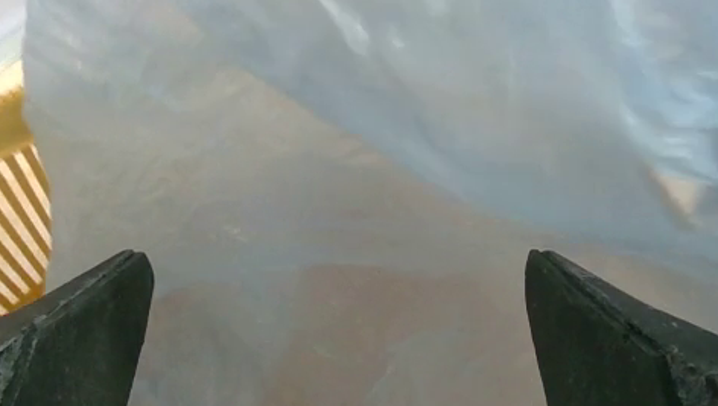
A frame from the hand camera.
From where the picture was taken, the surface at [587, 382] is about 11.6 centimetres away.
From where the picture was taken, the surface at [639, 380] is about 9.5 centimetres away.
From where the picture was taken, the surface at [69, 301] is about 11.0 centimetres away.
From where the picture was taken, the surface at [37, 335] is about 9.6 centimetres away.
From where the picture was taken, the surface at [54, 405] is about 10.0 centimetres away.
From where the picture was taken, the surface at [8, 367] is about 8.7 centimetres away.
